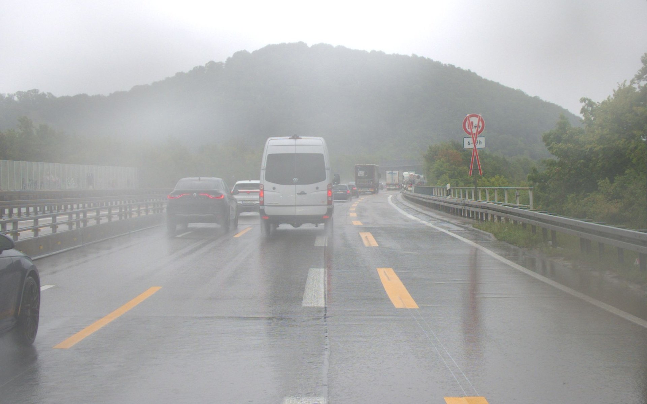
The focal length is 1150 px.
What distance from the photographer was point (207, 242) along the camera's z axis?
32.4 metres

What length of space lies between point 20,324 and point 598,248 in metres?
14.4

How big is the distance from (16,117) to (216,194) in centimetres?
884

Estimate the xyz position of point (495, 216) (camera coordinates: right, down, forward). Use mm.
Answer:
(5324, 567, 35234)

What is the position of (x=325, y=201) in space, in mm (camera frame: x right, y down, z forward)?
(105, 102, 29770)

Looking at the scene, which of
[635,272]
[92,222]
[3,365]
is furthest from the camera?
[92,222]

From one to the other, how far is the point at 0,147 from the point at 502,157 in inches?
644

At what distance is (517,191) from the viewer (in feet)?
124

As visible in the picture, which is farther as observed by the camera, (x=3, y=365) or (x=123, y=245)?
(x=123, y=245)

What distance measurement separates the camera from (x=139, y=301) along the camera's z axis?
1466 centimetres

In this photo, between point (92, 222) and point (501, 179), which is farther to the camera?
point (501, 179)

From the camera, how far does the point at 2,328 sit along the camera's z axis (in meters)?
9.46

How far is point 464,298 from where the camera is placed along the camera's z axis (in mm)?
38043

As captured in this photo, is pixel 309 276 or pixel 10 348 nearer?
pixel 10 348

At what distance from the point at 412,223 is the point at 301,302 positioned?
31.2 feet

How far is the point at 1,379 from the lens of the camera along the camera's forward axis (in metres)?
8.61

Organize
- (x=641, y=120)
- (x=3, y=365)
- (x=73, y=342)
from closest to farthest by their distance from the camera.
(x=3, y=365) < (x=73, y=342) < (x=641, y=120)

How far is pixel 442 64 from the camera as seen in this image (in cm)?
3800

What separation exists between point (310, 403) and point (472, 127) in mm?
30550

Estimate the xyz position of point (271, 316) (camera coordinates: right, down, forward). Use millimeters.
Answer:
(-1271, 3020, 29600)

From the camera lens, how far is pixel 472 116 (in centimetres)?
3800

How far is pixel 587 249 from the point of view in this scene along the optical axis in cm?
2420

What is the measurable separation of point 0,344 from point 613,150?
39.1 m
